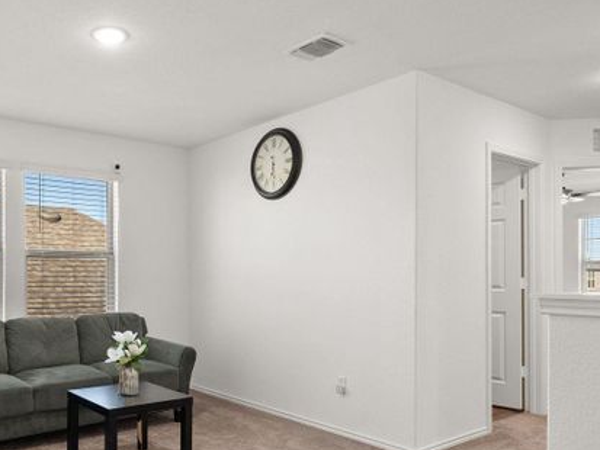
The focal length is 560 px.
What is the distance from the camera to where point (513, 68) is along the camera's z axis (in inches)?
166

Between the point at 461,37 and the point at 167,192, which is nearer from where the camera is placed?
the point at 461,37

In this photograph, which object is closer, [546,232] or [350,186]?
[350,186]

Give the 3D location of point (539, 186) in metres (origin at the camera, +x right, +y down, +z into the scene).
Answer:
(1.98, -0.29, 5.48)

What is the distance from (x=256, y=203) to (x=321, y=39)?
79.8 inches

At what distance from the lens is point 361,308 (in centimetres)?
429

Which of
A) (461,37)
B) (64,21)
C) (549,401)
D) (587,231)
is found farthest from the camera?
(587,231)

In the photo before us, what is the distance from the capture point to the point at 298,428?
4387mm

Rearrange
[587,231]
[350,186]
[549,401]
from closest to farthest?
[549,401], [350,186], [587,231]

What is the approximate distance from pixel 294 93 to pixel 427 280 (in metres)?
1.70

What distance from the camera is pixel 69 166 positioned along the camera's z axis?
4905mm

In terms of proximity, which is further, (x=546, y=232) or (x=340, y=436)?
(x=546, y=232)

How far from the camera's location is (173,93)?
424 centimetres

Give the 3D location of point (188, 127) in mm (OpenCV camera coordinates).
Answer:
(-1067, -904, 5194)

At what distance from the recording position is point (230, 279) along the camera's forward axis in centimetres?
541

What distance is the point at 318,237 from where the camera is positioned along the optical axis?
15.2 feet

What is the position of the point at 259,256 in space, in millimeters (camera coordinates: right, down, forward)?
(-401, 298, 5142)

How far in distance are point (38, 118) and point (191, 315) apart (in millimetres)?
2548

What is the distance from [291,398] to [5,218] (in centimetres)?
291

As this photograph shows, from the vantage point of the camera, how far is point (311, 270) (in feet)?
15.3

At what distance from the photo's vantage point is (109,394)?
3281mm

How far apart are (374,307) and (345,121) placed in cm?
143

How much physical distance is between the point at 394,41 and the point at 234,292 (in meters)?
2.71
